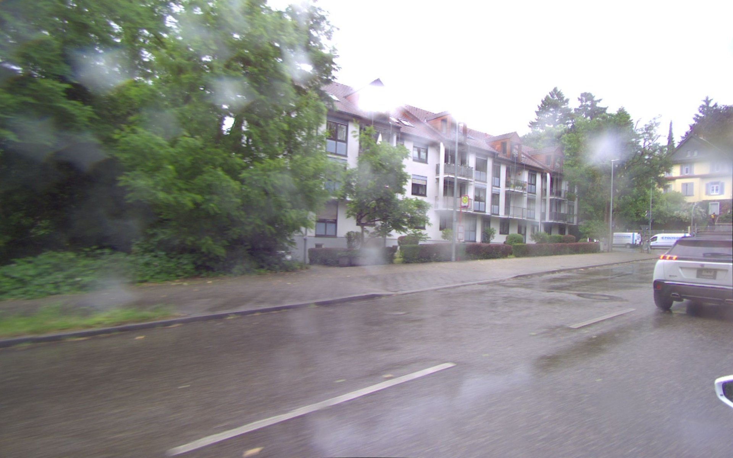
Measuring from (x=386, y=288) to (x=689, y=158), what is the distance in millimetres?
74630

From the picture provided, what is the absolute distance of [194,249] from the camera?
11.6 m

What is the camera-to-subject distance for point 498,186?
3810 centimetres

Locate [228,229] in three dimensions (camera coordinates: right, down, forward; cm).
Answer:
(-442, -5, 1180)

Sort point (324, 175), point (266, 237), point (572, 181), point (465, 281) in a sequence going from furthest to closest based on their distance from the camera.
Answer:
1. point (572, 181)
2. point (266, 237)
3. point (324, 175)
4. point (465, 281)

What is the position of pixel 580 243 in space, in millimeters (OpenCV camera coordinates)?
(18116, 990, 32331)

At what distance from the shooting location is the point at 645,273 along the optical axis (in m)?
7.72

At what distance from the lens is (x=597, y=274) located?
8127 millimetres

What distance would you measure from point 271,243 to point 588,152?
41.6 metres

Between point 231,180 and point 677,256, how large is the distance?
33.8 feet

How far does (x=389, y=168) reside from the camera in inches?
684

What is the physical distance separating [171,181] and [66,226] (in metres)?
6.06

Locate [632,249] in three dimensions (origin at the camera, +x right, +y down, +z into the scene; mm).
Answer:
(5473, 361, 7821)

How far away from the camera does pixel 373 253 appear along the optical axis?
18948mm

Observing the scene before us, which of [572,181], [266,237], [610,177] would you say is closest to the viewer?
[266,237]

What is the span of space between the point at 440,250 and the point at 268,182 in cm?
1080

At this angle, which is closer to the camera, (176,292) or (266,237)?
(176,292)

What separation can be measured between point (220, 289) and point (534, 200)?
4068 cm

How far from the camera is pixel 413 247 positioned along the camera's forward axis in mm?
17756

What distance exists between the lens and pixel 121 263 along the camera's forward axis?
9733 millimetres

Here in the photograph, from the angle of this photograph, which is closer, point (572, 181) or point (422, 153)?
point (422, 153)

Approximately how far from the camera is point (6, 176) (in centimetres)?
1030
